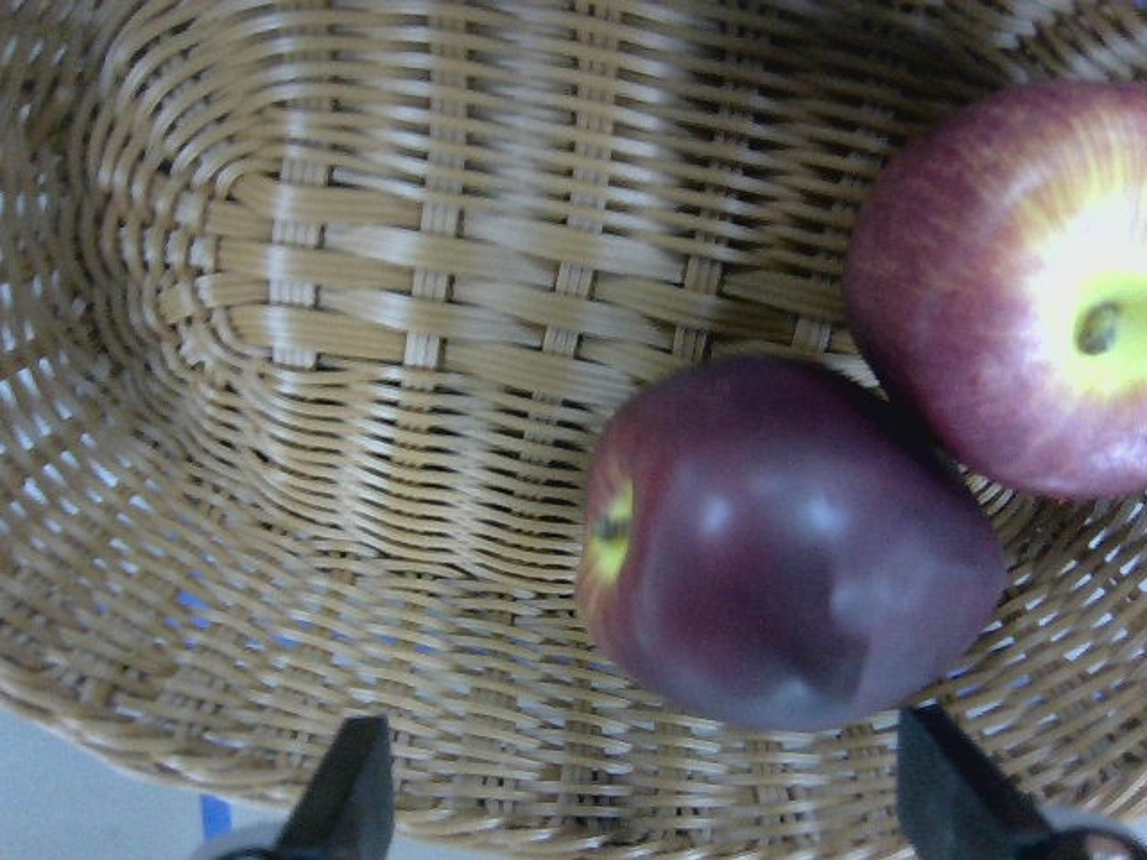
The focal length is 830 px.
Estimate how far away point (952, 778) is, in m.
0.123
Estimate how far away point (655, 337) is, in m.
0.210
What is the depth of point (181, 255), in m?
0.205
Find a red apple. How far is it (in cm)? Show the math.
Position in the image: (997, 258)
Endpoints: (995, 95), (995, 479)
Apparent size = 479 − 95 = 384 px
True size ≈ 6.9 cm
Depth = focal length × true size ÷ apparent size = 830 × 6.9 ÷ 384 = 14.9 cm
